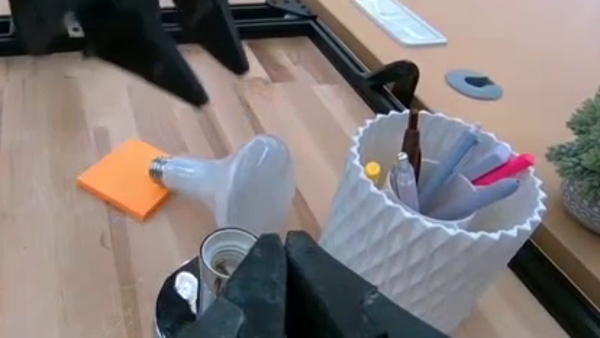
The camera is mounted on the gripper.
Say which is more distant from the camera: the spot at pixel (10, 248) or the spot at pixel (25, 115).
The spot at pixel (25, 115)

Say which is more distant from the camera: the spot at pixel (168, 198) or the spot at pixel (10, 305).
The spot at pixel (168, 198)

Say which is more distant from the camera: the orange note at (126, 179) or the spot at pixel (265, 311).
The orange note at (126, 179)

